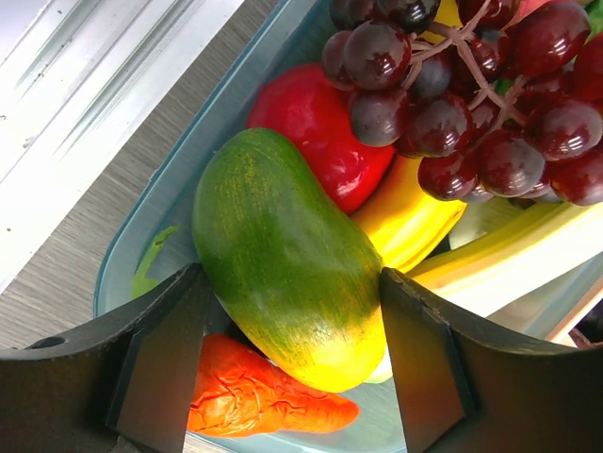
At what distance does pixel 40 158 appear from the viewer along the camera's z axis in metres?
0.20

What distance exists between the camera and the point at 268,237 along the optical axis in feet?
0.41

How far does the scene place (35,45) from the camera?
192 mm

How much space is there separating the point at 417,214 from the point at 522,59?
0.246 ft

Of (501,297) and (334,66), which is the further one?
(501,297)

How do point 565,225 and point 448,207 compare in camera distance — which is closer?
point 565,225

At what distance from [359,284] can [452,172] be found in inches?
1.99

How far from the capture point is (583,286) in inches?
9.41

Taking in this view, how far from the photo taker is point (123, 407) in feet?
0.20

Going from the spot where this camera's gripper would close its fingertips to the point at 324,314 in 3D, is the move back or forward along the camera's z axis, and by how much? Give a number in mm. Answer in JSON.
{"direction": "back", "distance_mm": 25}

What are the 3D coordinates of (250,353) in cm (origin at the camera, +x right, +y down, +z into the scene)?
(-2.4, 5.6, 16.6)

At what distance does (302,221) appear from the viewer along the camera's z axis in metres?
0.13

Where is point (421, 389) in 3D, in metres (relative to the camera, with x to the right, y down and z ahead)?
(0.025, 0.033, 0.077)

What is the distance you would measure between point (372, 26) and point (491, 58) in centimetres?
4.1

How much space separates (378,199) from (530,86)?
7.7 cm

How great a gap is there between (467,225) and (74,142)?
220 mm

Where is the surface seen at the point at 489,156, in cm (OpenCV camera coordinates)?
(6.2, -2.4, 12.2)

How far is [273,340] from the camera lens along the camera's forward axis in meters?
0.13

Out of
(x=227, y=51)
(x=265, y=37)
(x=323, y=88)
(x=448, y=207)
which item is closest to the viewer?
(x=265, y=37)

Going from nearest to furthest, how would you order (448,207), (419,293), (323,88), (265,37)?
(419,293)
(265,37)
(323,88)
(448,207)

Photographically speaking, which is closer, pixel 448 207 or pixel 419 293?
pixel 419 293

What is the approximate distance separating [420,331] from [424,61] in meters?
0.09

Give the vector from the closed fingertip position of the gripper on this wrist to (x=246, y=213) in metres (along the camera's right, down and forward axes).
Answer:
(-0.016, -0.023, -0.024)

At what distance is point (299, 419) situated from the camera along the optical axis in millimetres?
187

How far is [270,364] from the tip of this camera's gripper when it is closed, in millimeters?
54

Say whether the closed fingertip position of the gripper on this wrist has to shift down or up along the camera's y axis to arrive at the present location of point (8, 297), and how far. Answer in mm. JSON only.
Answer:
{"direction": "down", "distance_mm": 21}

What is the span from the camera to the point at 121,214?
0.21 m
